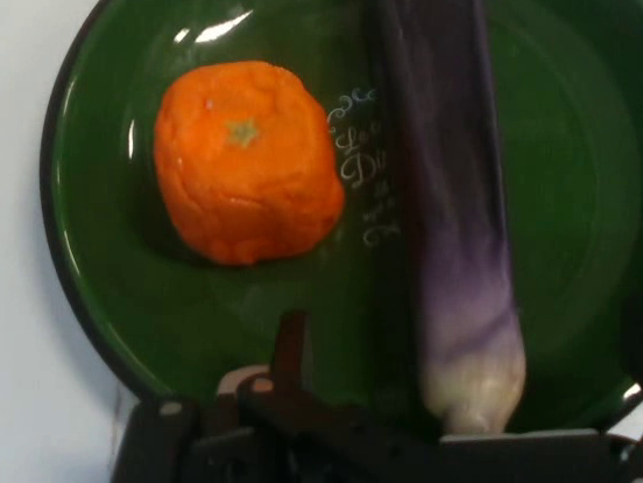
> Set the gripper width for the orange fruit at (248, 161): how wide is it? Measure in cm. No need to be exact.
6 cm
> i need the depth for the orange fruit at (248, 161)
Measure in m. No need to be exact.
0.20 m
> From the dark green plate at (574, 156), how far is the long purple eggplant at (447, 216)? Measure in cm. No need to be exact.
7 cm
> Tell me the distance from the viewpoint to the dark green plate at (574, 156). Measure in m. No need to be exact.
0.25 m
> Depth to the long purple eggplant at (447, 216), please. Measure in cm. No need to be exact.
21 cm
